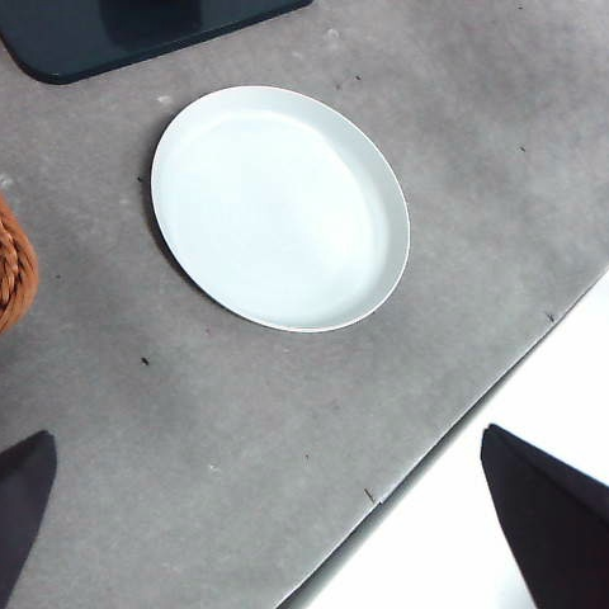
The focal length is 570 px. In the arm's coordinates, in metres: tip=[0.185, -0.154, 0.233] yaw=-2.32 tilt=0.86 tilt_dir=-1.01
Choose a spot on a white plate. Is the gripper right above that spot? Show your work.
White plate: pixel (282, 212)
Going straight down, the gripper lands at: (156, 534)
Error right in the picture ≈ 0.067 m
Error up in the picture ≈ 0.211 m
Picture right, in the arm's axes = (cos(yaw), sin(yaw)) = (cos(-2.32), sin(-2.32)) = (-0.681, -0.732)
Picture up, in the arm's axes = (-sin(yaw), cos(yaw)) = (0.732, -0.681)
Move = error right × picture right + error up × picture up = 0.067 × (-0.681, -0.732) + 0.211 × (0.732, -0.681) = (0.109, -0.193) m
Goal = tip + move = (0.185, -0.154) + (0.109, -0.193) = (0.294, -0.347) m
Length of the move = √(0.109² + (-0.193)²) = 0.222 m
Lined up (within 0.02 m)? 0.222 ≥ 0.02, so no
